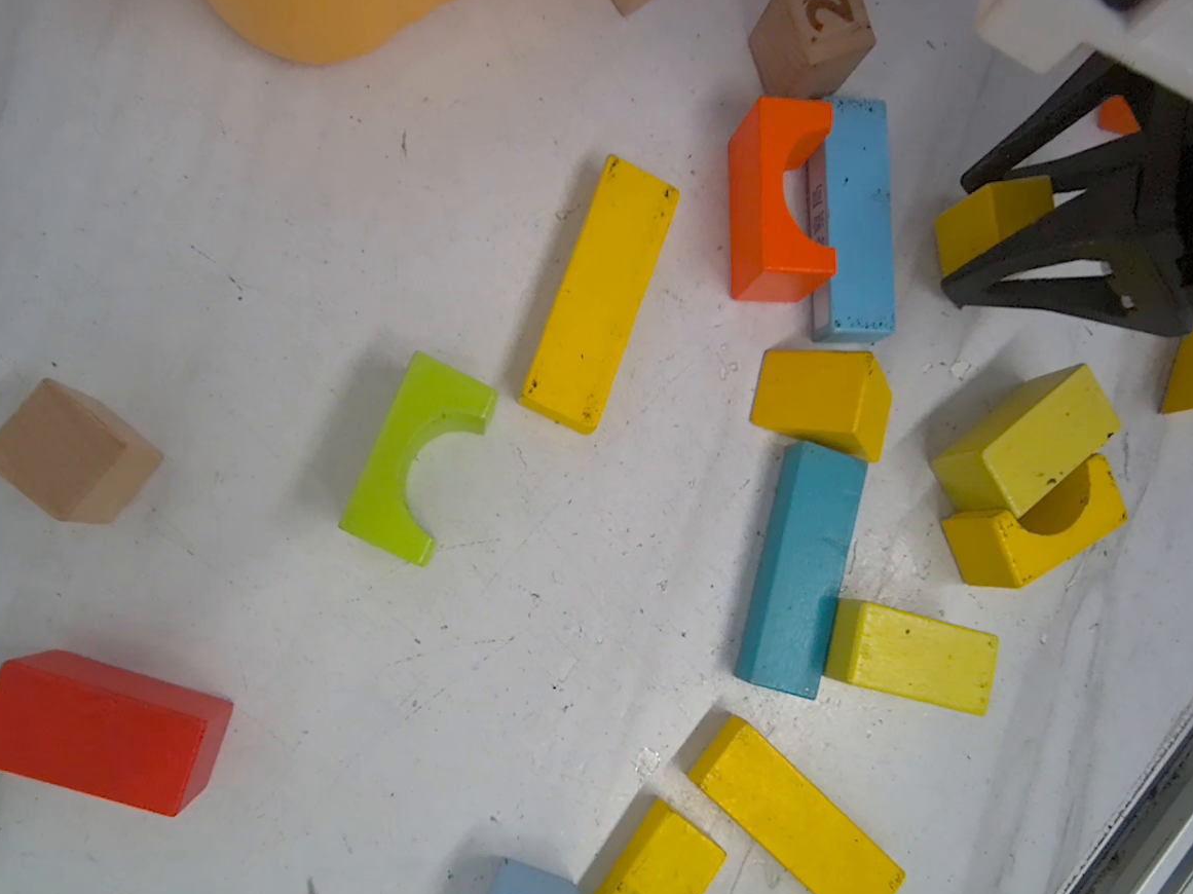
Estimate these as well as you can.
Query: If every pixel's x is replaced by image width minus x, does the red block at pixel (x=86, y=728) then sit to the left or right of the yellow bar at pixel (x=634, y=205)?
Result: Right.
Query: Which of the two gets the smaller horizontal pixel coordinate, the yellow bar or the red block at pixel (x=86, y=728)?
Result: The red block.
